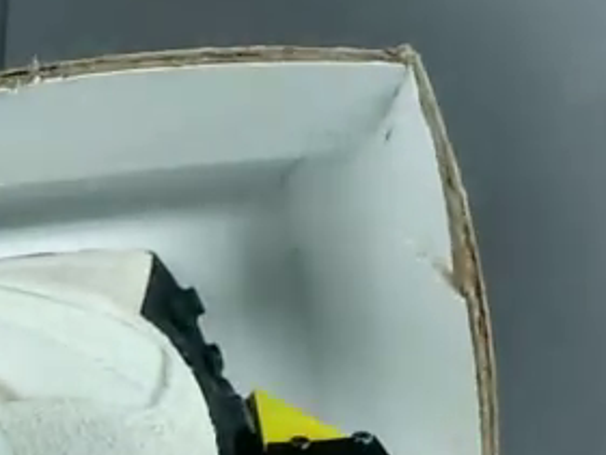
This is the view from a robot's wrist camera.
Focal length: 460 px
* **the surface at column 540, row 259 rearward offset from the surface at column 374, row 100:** 12.9 cm.
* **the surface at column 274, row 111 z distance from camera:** 10.6 cm.
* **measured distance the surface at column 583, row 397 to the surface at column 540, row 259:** 9.8 cm.
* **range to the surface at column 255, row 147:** 12.2 cm.
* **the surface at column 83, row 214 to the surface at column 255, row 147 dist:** 8.2 cm.
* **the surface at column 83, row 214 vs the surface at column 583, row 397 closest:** The surface at column 83, row 214.
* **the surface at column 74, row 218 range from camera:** 15.9 cm.
